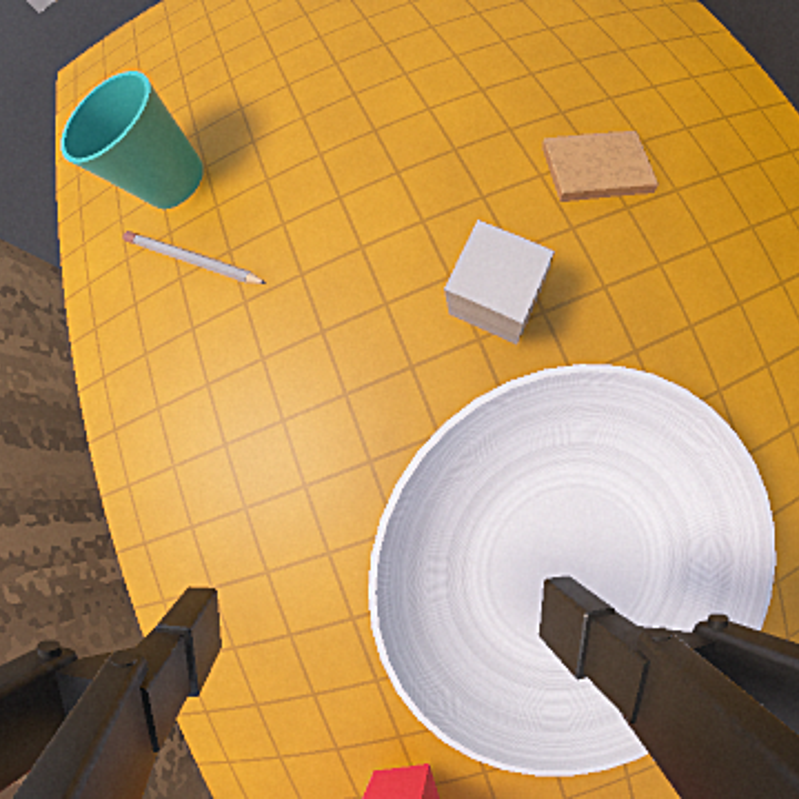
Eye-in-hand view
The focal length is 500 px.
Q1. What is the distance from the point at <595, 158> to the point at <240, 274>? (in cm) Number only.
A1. 21

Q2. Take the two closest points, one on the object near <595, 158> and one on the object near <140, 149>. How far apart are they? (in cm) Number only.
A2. 21

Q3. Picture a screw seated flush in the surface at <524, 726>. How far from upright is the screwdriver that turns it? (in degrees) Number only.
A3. 50

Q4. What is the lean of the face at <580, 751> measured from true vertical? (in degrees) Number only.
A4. 29

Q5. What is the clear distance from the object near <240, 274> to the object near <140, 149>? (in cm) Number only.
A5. 2

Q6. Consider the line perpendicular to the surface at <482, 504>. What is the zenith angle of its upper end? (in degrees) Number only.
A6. 29

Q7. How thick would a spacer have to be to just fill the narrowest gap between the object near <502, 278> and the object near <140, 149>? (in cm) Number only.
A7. 18

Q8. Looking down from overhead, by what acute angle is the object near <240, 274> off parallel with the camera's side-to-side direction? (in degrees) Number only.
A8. 24

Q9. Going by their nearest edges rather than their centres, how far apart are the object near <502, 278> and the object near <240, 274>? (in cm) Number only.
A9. 10

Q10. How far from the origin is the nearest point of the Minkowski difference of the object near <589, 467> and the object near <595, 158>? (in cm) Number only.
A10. 11

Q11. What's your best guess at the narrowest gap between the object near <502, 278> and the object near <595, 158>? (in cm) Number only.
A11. 5

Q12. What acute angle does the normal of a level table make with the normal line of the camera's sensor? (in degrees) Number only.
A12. 12

